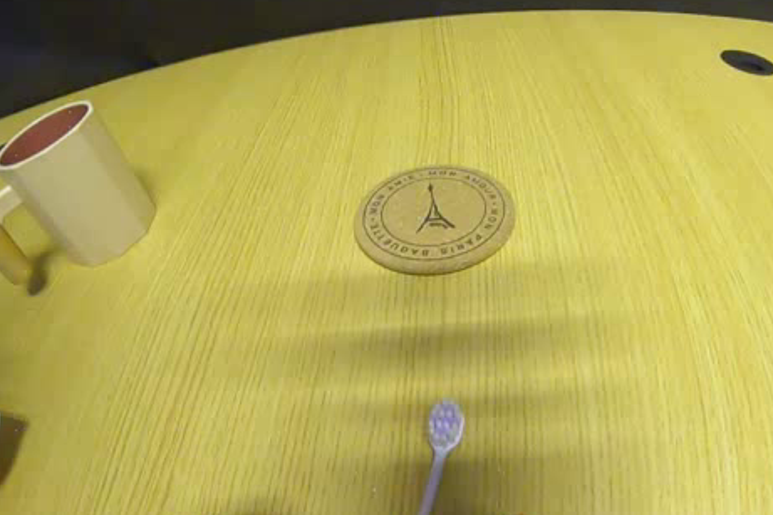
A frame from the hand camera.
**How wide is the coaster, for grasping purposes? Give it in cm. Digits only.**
9

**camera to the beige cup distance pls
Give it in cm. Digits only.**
29

